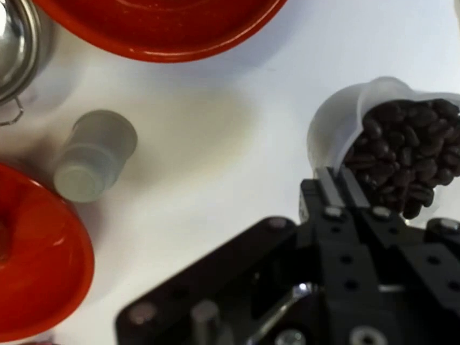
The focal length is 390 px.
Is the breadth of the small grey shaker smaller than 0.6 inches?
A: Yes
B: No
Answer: B
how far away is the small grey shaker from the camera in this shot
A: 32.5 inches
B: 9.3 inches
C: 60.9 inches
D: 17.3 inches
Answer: B
